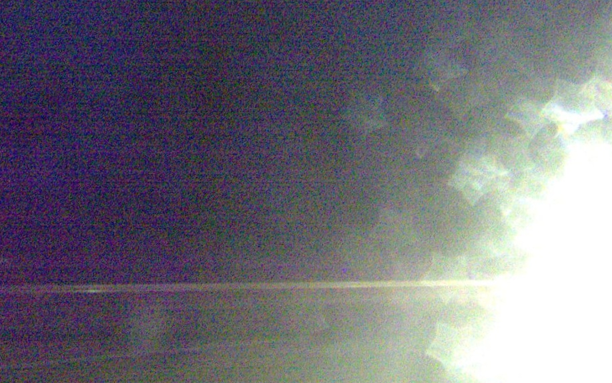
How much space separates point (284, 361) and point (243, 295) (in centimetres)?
2205

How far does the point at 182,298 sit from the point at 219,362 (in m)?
20.4

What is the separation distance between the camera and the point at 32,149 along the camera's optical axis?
56426 mm

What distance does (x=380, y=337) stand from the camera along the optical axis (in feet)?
40.8

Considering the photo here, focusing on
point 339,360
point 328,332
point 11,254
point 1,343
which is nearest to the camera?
point 339,360

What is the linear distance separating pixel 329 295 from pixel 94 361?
84.9 feet

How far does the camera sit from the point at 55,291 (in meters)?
25.5

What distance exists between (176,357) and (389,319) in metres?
7.93

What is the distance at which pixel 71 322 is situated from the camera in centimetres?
1401

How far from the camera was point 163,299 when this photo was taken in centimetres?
2833

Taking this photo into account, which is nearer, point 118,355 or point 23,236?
point 118,355

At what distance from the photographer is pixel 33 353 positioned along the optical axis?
30.9 feet

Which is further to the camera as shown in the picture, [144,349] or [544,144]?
[544,144]

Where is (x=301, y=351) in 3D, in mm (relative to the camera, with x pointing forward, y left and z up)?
(10219, 64, -2406)

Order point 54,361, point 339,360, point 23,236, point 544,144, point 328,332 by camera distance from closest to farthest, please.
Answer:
point 54,361
point 339,360
point 328,332
point 23,236
point 544,144

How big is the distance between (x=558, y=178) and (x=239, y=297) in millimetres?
51525

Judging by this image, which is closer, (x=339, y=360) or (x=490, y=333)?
(x=339, y=360)

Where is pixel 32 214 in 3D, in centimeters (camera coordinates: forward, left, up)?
(5472, 2342, -183)

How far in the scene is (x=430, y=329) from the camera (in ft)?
46.0

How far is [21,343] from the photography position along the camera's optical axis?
10560 millimetres

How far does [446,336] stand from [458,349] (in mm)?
1991

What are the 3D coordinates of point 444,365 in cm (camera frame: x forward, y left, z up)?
(924, -189, -233)

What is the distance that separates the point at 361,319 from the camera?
16217mm
